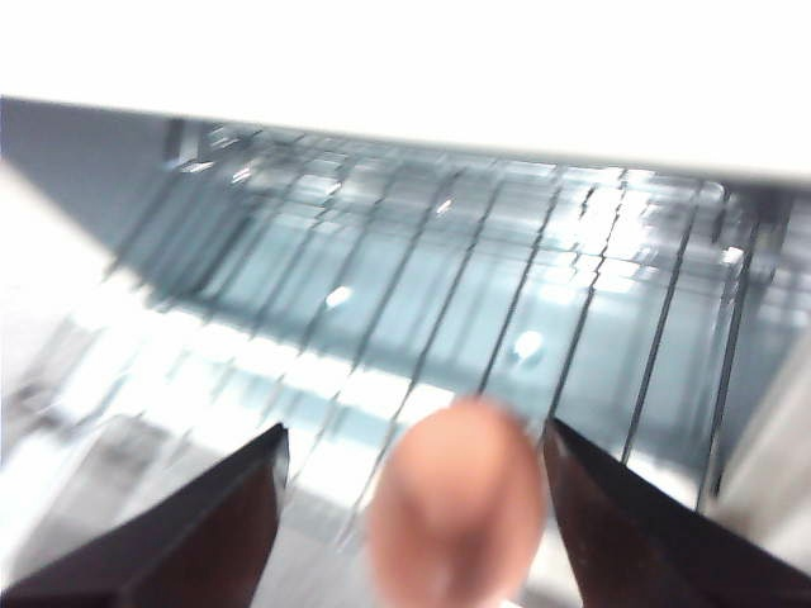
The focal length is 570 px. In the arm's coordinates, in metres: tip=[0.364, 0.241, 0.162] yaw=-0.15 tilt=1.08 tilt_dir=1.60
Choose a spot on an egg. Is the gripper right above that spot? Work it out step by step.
Egg: pixel (456, 500)
Spot straight below the gripper: (437, 463)
Gap right in the picture ≈ 0.003 m
Gap up in the picture ≈ -0.010 m
Picture right, in the arm's axes = (cos(yaw), sin(yaw)) = (cos(-0.15), sin(-0.15)) = (0.989, -0.149)
Picture up, in the arm's axes = (-sin(yaw), cos(yaw)) = (0.149, 0.989)
Move = gap right × picture right + gap up × picture up = 0.003 × (0.989, -0.149) + (-0.010) × (0.149, 0.989) = (0.001, -0.010) m
Target = tip + move = (0.364, 0.241) + (0.001, -0.010) = (0.365, 0.231) m
Length of the move = √(0.001² + (-0.010)²) = 0.010 m
Lined up (within 0.02 m)? 0.010 < 0.02, so yes
